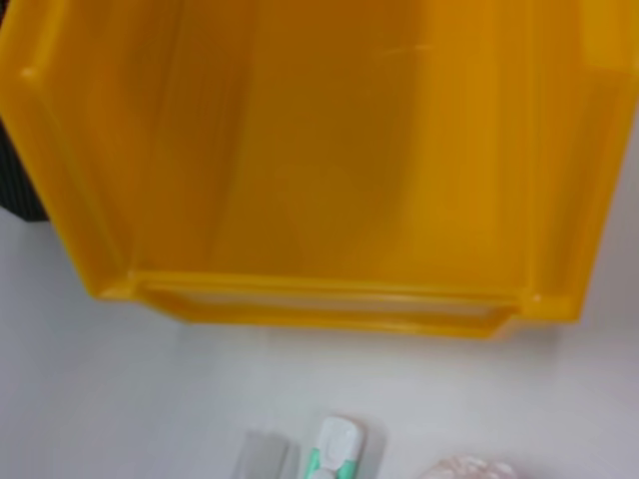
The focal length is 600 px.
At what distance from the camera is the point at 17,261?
260 millimetres

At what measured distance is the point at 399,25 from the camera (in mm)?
266

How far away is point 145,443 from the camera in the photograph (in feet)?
0.73

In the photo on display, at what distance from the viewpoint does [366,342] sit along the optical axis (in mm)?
223

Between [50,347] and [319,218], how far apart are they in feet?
0.39

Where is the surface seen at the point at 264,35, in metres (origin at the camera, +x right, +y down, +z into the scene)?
(-0.028, -0.093, 0.273)

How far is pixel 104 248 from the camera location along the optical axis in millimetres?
174

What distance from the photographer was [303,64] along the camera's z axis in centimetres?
26.7

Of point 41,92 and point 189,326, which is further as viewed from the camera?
point 189,326

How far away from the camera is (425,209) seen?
234mm

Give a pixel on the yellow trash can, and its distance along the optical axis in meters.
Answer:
(330, 149), 0.250 meters

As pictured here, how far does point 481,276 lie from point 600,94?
103mm

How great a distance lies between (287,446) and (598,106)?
151 mm

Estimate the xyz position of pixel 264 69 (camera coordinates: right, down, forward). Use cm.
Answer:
(-2.7, -7.6, 26.8)

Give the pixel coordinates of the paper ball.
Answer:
(469, 469)

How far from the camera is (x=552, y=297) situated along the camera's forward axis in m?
0.16

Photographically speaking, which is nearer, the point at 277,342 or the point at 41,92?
the point at 41,92

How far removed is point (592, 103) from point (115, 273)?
134mm
